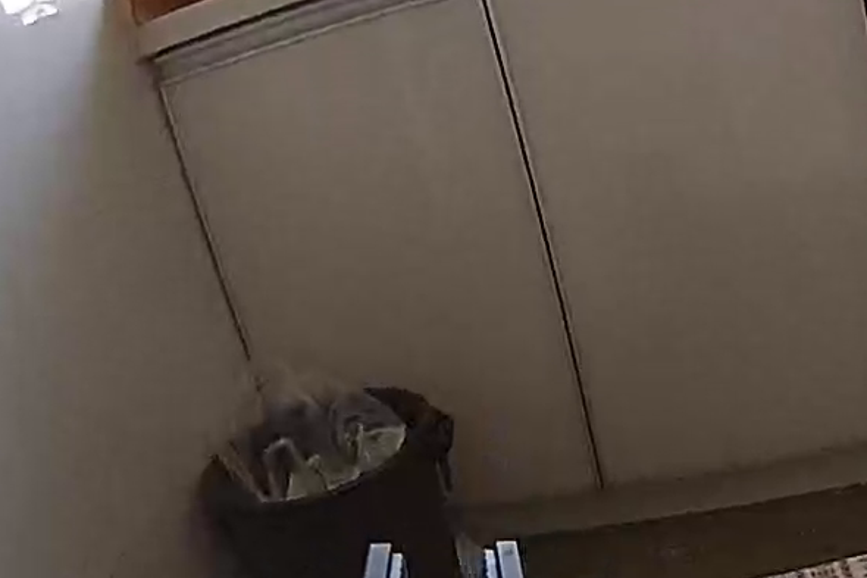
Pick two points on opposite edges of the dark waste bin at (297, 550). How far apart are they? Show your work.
Actual size ≈ 24.4 cm
Edges: (216, 524), (447, 502)
Size in the image = √((447 − 216)² + (524 − 502)²) = 232 px
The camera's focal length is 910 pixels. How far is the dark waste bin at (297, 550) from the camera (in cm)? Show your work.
Distance from the camera = focal length × actual size ÷ size in the image = 910 × 24.4 ÷ 232 = 95.7 cm
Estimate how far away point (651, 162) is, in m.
0.940
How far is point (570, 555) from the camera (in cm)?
112.5
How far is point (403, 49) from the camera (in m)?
0.940
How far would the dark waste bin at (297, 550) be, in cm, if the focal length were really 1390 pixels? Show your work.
Distance from the camera = focal length × actual size ÷ size in the image = 1390 × 24.4 ÷ 232 = 146.2 cm
